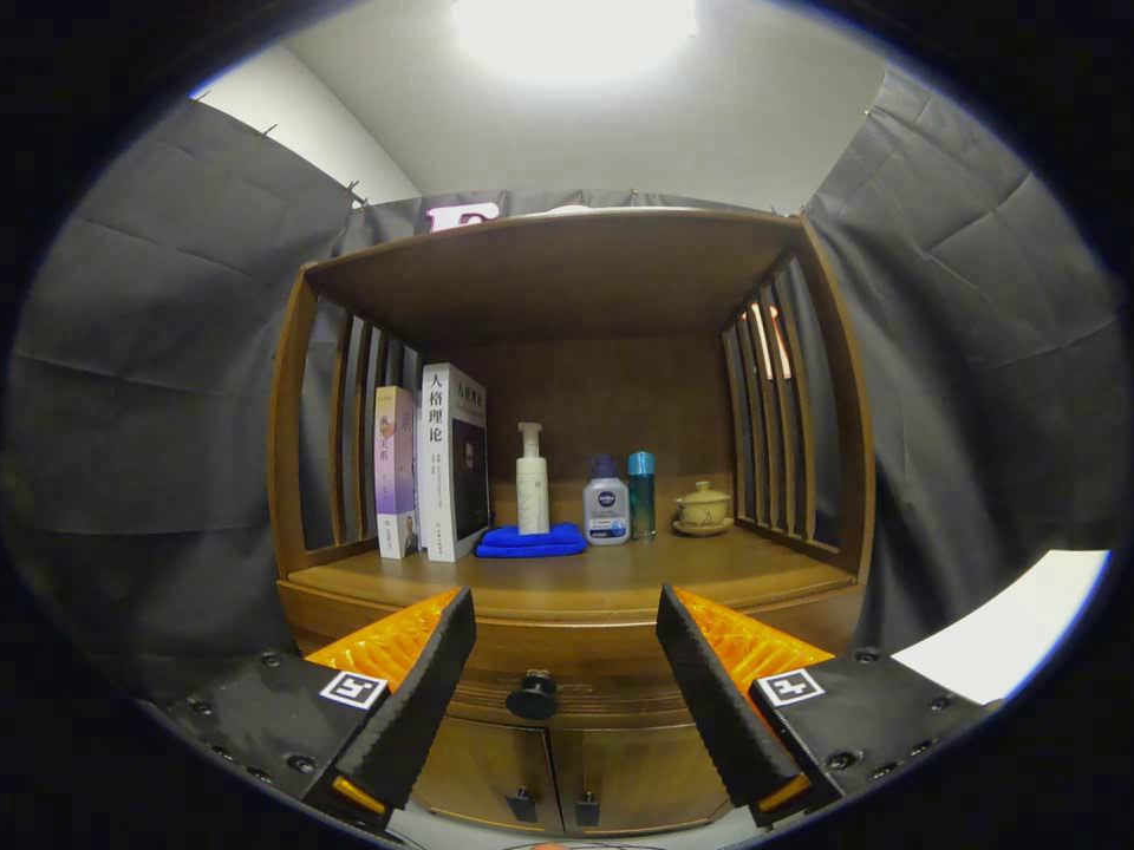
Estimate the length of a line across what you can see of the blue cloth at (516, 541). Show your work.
Actual size ≈ 12.8 cm
Opposite edges: (479, 544), (583, 537)
Size in pixels = √((583 - 479)² + (544 - 537)²) = 104 px
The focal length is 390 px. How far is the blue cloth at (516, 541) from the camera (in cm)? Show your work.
Distance = focal length · actual size / size in pixels = 390 · 12.8 / 104 = 48.0 cm
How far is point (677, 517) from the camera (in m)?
0.592
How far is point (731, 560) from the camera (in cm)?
38.1
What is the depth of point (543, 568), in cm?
40.1
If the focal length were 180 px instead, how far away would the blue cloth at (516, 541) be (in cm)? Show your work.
Distance = focal length · actual size / size in pixels = 180 · 12.8 / 104 = 22.2 cm
